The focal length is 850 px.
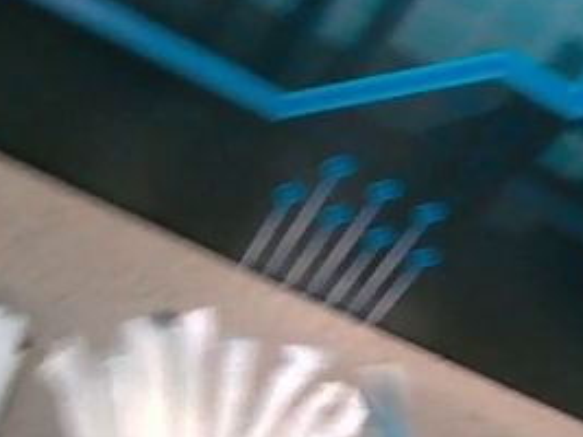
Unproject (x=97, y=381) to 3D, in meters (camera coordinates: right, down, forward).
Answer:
(-0.070, 0.060, 0.321)

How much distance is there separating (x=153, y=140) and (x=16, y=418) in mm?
206

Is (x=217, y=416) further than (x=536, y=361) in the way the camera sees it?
No

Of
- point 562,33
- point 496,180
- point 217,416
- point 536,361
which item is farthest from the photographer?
point 536,361

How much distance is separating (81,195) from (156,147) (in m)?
0.076

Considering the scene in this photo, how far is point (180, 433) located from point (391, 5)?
0.954 ft

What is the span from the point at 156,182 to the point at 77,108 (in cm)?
7.5

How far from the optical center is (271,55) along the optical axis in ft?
1.801

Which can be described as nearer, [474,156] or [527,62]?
[527,62]

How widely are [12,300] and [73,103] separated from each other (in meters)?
0.139

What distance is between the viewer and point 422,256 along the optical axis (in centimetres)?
63.1

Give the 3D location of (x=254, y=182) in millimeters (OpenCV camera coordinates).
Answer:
(-25, -26, 617)

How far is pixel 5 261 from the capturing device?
0.584 metres

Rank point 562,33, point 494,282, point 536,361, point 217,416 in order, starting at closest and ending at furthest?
point 217,416 → point 562,33 → point 494,282 → point 536,361

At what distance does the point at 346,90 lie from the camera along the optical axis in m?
0.555

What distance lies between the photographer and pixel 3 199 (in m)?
0.618

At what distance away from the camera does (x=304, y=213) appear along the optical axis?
24.64 inches

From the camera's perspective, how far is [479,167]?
573 mm

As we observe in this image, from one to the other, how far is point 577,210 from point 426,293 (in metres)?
0.137

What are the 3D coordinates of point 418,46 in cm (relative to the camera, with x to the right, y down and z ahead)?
(8.0, -10.7, 52.6)

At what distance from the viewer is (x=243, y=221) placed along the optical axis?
0.641 m

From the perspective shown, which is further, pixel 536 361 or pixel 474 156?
pixel 536 361

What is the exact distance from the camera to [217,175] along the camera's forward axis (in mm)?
619
